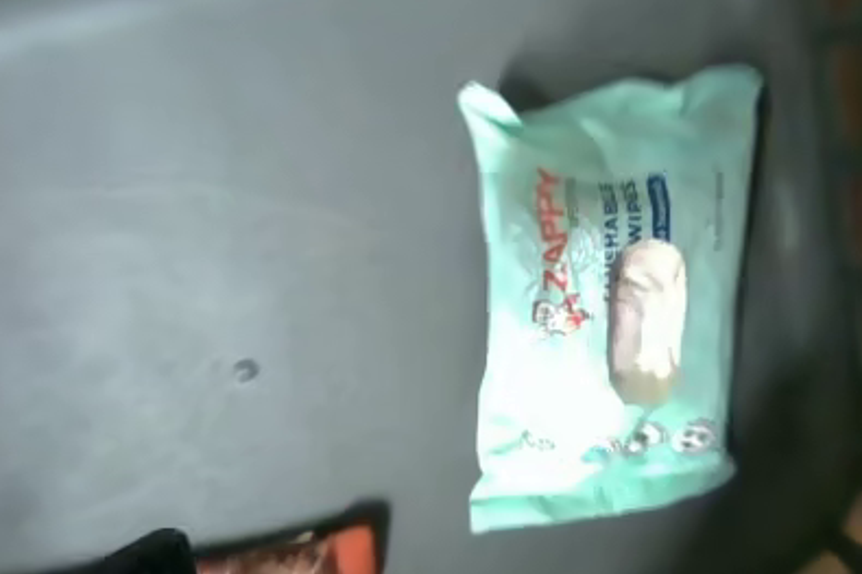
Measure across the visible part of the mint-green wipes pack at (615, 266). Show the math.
Actual span ≈ 12.4 cm
Edge pixels: (610, 83), (622, 510)
Apparent span = √((622 - 610)² + (510 - 83)²) = 427 px
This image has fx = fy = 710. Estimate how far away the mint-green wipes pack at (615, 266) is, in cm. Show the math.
Depth = focal length × actual span / apparent span = 710 × 12.4 / 427 = 20.6 cm
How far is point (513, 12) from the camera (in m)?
0.19
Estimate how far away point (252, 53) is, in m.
0.19
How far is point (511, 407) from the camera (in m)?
0.20
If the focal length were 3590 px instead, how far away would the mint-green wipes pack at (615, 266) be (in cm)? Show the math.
Depth = focal length × actual span / apparent span = 3590 × 12.4 / 427 = 104.3 cm
